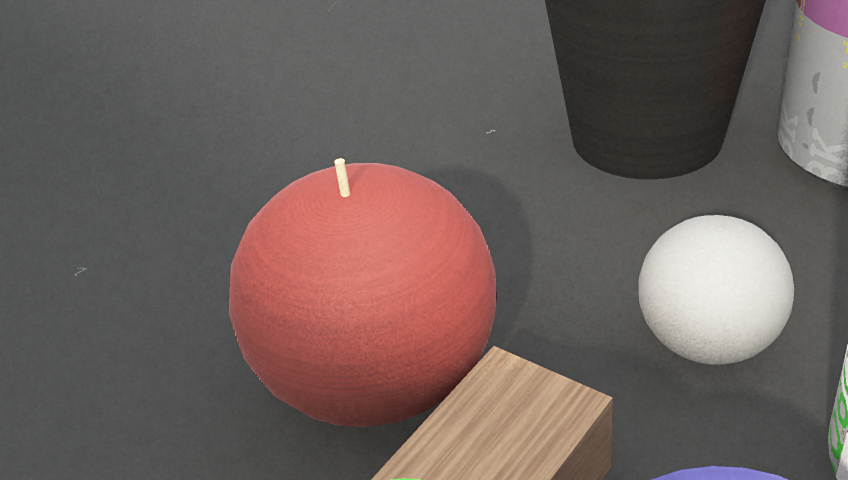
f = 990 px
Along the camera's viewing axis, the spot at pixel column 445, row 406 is 252 mm out.
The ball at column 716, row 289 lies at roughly 264 mm from the camera.
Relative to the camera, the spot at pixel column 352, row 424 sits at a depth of 267 mm.
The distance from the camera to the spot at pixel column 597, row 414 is 245 mm.
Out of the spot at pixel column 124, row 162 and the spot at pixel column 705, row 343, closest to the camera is the spot at pixel column 705, row 343.
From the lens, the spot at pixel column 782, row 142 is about 362 mm away.
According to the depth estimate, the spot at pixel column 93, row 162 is 415 mm from the camera.
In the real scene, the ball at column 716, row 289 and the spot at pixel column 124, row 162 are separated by 255 mm, point to point.
